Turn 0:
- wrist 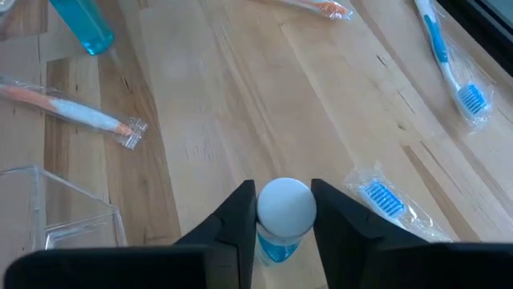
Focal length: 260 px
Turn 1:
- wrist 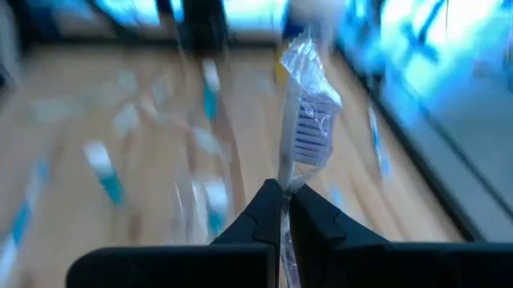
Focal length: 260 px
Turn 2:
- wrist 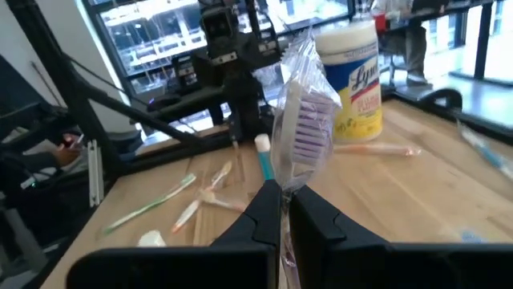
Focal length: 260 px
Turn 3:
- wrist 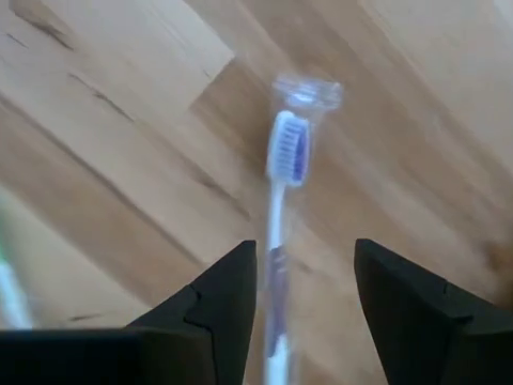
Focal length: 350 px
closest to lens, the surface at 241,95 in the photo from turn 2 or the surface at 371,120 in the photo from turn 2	The surface at 371,120 in the photo from turn 2.
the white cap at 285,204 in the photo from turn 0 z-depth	9.2 centimetres.
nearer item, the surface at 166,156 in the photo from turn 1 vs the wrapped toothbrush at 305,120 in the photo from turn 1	The wrapped toothbrush at 305,120 in the photo from turn 1.
